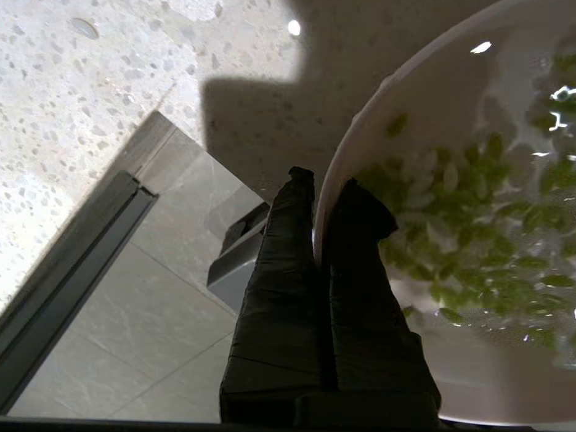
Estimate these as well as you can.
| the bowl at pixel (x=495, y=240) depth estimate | 14.0 cm |
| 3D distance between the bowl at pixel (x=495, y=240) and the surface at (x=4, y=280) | 21.4 cm |
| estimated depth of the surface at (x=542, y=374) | 15.9 cm |
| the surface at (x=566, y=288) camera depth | 14.5 cm |
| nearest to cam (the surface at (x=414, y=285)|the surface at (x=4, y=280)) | The surface at (x=414, y=285) |
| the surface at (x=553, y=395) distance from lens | 15.7 cm |
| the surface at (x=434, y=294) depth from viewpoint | 15.0 cm |
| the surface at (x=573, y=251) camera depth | 14.0 cm |
